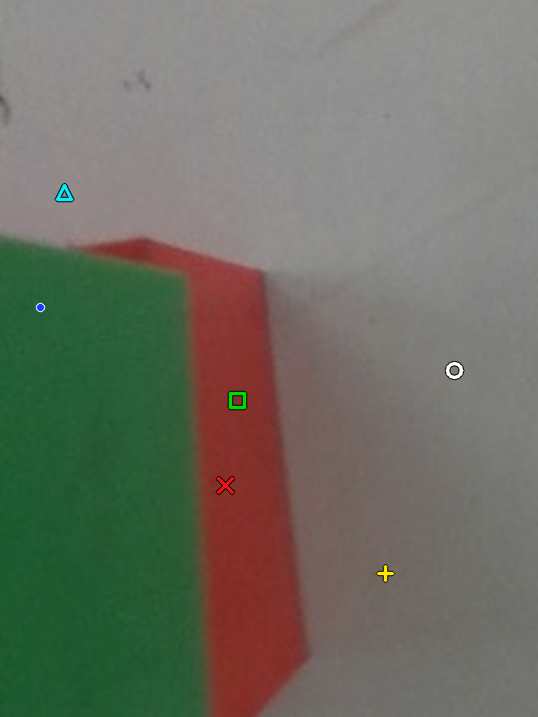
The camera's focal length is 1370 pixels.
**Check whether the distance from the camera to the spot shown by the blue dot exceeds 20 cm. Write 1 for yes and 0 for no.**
0

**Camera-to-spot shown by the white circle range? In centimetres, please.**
~17 cm.

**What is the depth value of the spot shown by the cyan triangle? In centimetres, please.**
~19 cm.

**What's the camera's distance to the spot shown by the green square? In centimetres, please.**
~17 cm.

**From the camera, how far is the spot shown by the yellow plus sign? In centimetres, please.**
~18 cm.

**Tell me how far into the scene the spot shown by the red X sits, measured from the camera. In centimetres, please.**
~16 cm.

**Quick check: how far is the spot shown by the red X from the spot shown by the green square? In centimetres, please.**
~1 cm.

